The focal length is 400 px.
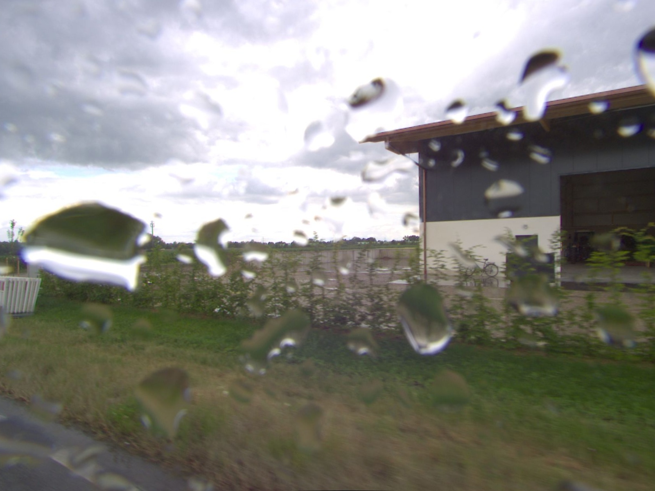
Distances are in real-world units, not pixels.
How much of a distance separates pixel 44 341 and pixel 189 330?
270 centimetres

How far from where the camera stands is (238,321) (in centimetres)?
938

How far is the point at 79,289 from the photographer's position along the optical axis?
14.2 m

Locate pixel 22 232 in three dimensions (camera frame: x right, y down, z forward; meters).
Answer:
(-17.83, -0.71, 24.29)

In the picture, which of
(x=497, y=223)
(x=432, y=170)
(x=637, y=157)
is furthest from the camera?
(x=432, y=170)

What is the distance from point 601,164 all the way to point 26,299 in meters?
23.9

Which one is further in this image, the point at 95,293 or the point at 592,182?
the point at 592,182

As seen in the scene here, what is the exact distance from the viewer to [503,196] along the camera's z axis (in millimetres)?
21389

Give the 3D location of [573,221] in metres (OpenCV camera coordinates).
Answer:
(23.74, -2.26, 37.93)

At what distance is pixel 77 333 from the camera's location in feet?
28.0

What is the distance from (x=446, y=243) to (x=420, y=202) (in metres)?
2.87

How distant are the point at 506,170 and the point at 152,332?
62.7ft

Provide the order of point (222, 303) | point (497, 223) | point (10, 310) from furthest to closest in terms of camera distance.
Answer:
point (497, 223), point (10, 310), point (222, 303)

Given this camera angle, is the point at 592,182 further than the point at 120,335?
Yes

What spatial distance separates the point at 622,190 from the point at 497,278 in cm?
2382

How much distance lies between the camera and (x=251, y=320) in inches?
371

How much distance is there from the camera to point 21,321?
34.8 feet

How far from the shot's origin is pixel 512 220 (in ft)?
69.4

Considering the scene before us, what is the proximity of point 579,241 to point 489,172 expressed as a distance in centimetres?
1485

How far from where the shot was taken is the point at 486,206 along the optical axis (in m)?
21.9

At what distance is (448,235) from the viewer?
910 inches

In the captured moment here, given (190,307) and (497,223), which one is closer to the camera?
(190,307)

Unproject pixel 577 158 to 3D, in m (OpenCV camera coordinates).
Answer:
(12.36, -4.11, 19.46)
